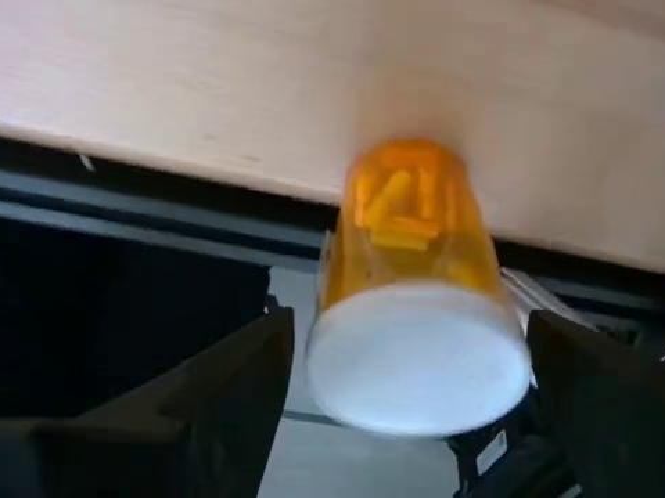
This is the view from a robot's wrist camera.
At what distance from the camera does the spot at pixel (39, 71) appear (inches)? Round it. roughly 5 inches
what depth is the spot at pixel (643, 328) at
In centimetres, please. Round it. roughly 16 centimetres
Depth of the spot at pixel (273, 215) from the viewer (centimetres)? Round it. roughly 15 centimetres
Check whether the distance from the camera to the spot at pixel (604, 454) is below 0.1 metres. yes
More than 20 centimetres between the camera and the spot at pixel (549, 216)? no
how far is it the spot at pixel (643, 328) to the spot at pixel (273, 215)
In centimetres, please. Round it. roughly 15 centimetres
